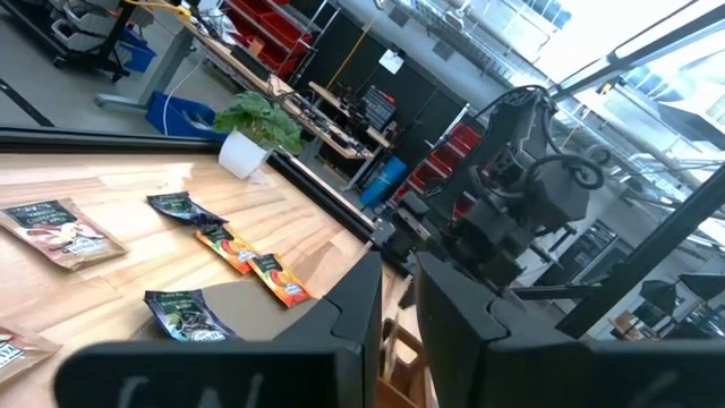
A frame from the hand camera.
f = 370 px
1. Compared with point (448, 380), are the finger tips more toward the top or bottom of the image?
The finger tips are nearer the top of the image than point (448, 380).
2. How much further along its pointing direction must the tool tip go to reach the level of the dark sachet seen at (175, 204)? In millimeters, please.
Still 310 mm.
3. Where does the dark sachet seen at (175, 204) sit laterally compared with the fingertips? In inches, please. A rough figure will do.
I'd say 9 in left.
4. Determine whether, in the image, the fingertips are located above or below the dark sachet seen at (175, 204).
The fingertips appear below the dark sachet seen at (175, 204) in the image.
